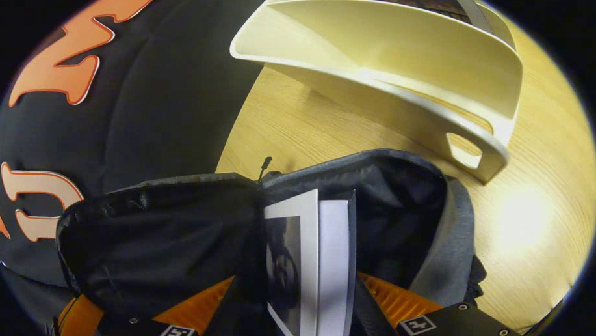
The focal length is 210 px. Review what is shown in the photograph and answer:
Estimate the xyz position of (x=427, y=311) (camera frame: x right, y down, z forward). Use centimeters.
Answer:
(6.4, 7.2, 6.0)

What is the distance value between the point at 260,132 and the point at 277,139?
6.5cm

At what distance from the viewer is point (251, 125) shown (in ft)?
1.542

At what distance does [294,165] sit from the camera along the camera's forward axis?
346 mm

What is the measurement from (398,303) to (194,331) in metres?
0.098

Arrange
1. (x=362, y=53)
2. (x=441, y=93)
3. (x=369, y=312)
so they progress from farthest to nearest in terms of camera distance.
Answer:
(x=362, y=53) > (x=441, y=93) > (x=369, y=312)

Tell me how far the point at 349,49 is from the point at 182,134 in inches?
17.06

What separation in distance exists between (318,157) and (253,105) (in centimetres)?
26.6

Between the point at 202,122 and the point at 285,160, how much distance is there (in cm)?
29.1

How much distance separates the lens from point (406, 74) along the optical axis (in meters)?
0.224

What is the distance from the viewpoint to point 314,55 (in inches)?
8.37

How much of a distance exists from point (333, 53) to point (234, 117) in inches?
15.71

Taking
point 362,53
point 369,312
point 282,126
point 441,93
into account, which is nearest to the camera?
point 369,312

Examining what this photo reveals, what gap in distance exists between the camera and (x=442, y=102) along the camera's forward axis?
192 mm

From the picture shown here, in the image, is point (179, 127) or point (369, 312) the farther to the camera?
point (179, 127)

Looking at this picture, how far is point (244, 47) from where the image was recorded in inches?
6.30

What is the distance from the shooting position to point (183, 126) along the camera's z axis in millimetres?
459

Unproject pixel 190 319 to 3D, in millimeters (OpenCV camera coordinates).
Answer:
(-50, 78, 62)

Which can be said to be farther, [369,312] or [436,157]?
[436,157]

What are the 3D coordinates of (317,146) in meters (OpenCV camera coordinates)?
(0.031, -0.039, 0.327)

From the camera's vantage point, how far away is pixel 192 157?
501mm

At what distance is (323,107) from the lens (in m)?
0.335
